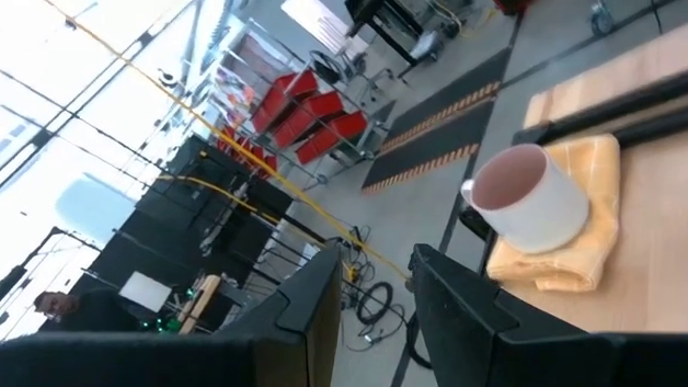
Find the depth of point (281, 227). I need it in feet.
Answer: From the viewpoint of this photo, point (281, 227) is 10.9 ft away.
Q: distance between point (59, 34) and point (628, 14) in feet?
Answer: Measured point to point, point (59, 34) and point (628, 14) are 13.8 ft apart.
How much more depth does point (59, 34) have than point (411, 362) in feet?
Answer: Behind point (411, 362), at a greater camera distance, sits point (59, 34), by 4.8 ft.
Is point (628, 14) nearer the camera than point (47, 303) is?
Answer: Yes
Any idea how far point (44, 140) is from point (411, 362) in feet?
Answer: The 3D distance between point (44, 140) and point (411, 362) comes to 11.1 ft.
What's the camera's distance to point (158, 155) in feet?
Answer: In this image, the depth of point (158, 155) is roughly 11.2 ft.
At what distance from the camera does point (44, 140) appear in feet?
Answer: Point (44, 140) is at a depth of 9.9 ft.
